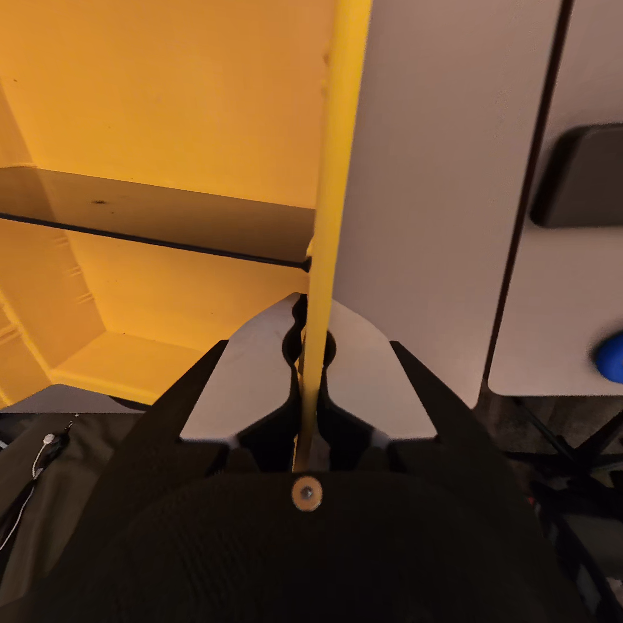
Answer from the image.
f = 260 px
Input: is the dark shelf board at (x=152, y=209) closer than 200 mm to the camera
Answer yes or no.
Output: Yes
Input: Report the depth value at the spot at pixel (x=36, y=335).
Output: About 177 mm
Input: how far away is the spot at pixel (x=136, y=103) from the camera in this shot
Output: About 134 mm
